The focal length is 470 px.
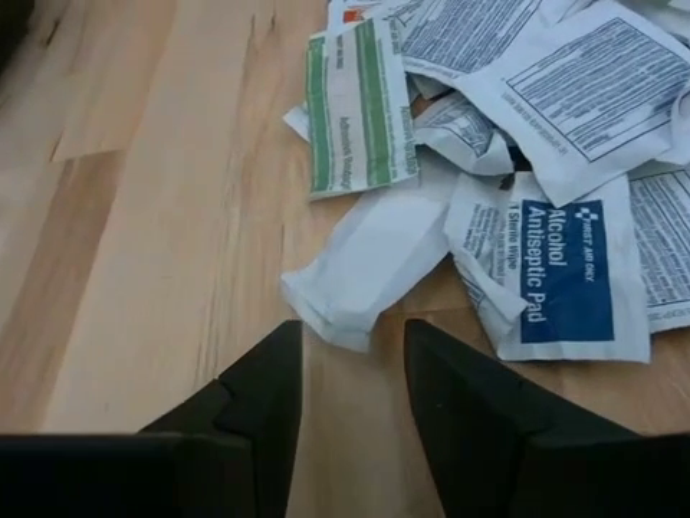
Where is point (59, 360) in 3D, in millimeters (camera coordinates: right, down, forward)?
(-83, 30, 130)

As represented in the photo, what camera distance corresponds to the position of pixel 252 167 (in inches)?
6.22

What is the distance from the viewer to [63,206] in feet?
0.550

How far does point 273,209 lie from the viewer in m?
0.146

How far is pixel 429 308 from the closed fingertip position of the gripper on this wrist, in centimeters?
2.1

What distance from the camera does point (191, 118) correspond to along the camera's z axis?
181 millimetres

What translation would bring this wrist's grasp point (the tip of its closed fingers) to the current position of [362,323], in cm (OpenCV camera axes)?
(0.2, -0.5, 0.2)

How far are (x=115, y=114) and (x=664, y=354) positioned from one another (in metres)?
0.207

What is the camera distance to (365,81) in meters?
0.155

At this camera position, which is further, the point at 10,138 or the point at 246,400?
the point at 10,138

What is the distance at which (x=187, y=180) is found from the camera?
161 millimetres

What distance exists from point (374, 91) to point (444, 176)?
4.3 centimetres

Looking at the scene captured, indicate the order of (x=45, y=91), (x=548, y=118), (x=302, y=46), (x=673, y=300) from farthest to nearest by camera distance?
(x=45, y=91) → (x=302, y=46) → (x=548, y=118) → (x=673, y=300)

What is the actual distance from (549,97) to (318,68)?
8.1 cm

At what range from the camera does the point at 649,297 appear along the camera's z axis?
4.10 inches

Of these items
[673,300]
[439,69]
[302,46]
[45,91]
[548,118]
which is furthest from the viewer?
[45,91]

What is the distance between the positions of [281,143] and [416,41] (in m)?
0.055

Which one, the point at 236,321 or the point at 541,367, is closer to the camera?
the point at 541,367

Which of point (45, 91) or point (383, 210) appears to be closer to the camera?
point (383, 210)

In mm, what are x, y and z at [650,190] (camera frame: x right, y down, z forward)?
(74, -17, 118)

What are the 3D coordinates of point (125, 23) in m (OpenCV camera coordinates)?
(-0.116, -0.125, 0.239)

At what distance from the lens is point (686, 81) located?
0.398 ft

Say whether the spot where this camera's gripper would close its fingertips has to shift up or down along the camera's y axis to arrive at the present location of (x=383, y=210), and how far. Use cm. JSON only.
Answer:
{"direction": "up", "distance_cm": 3.3}

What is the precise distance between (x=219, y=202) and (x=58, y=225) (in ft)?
0.209

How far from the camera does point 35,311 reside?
141 millimetres

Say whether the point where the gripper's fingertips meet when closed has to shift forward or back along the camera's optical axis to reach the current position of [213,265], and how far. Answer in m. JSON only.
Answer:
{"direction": "forward", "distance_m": 0.028}
